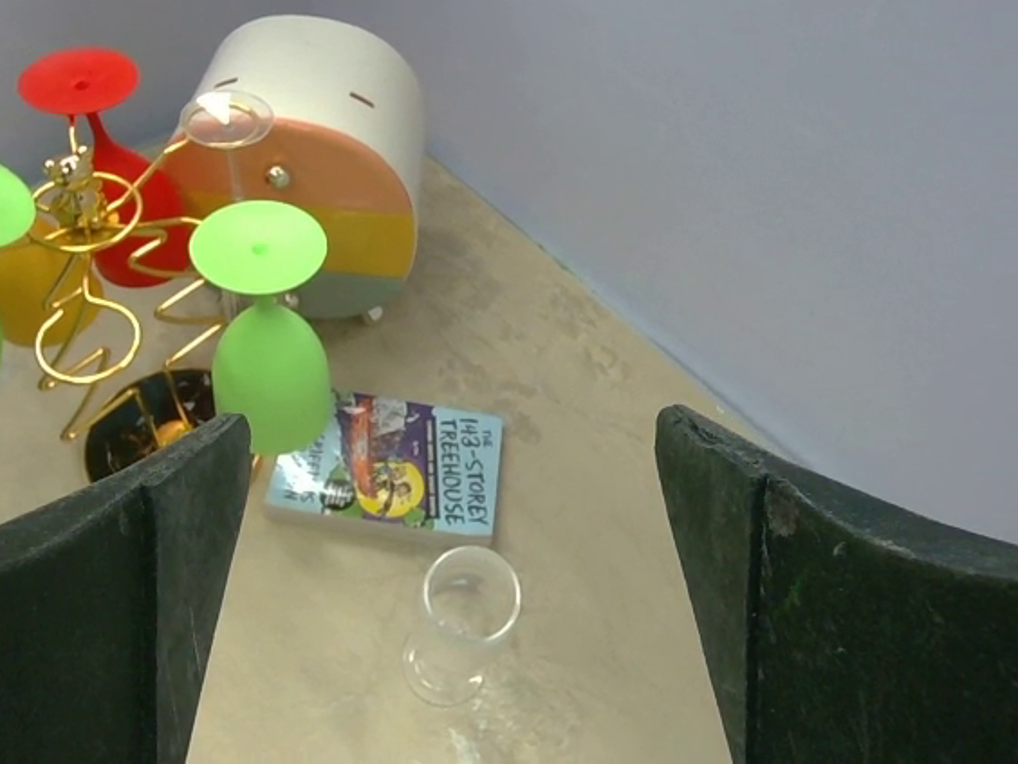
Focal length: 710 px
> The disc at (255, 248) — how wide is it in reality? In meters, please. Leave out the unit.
0.075
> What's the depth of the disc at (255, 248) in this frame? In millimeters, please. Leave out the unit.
401
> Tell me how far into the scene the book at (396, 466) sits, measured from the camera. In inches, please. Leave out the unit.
25.3
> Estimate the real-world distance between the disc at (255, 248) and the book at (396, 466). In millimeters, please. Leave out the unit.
299
